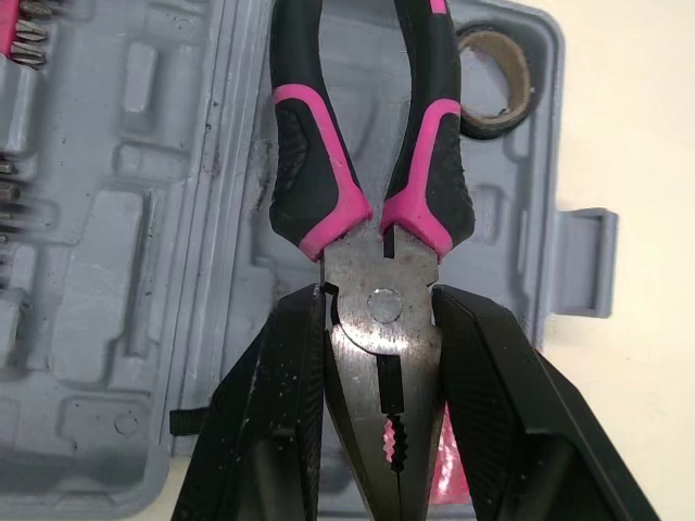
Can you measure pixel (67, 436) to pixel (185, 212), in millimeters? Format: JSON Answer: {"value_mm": 83}
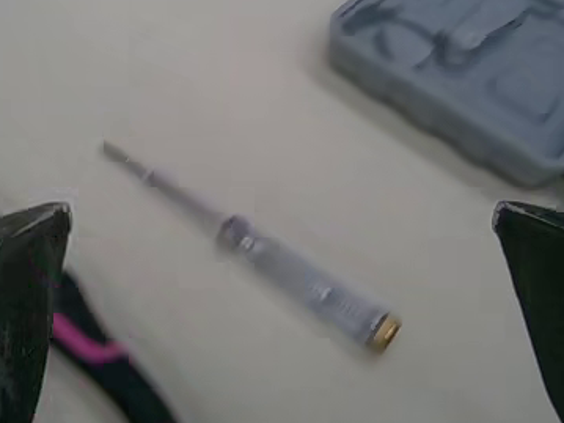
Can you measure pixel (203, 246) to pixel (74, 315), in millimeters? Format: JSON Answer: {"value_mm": 53}
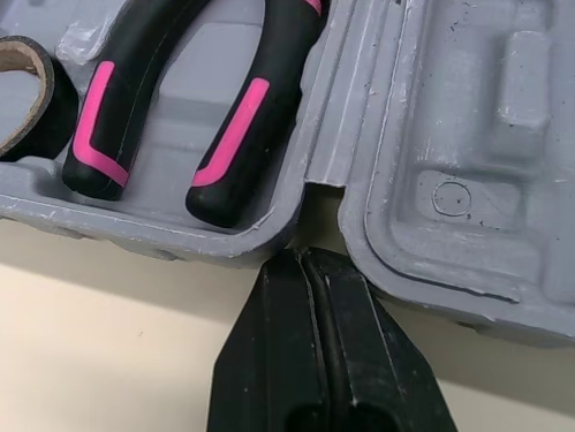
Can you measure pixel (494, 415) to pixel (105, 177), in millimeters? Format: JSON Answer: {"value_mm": 96}
